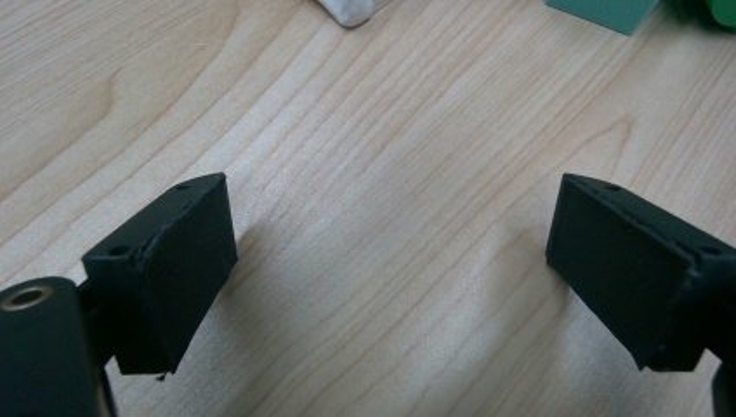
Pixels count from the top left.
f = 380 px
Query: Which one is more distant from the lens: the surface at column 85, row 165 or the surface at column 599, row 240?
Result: The surface at column 85, row 165 is further.
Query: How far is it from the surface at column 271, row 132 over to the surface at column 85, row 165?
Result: They're about 5.4 cm apart.
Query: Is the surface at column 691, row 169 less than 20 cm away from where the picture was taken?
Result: yep
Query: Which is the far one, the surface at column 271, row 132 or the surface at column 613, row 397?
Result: The farther one is the surface at column 271, row 132.
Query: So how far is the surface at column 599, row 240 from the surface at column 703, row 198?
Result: Straight line: 6.7 cm.
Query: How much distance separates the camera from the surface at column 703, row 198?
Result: Looks like 10.8 cm.
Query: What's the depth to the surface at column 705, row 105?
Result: 12.2 cm, roughly.
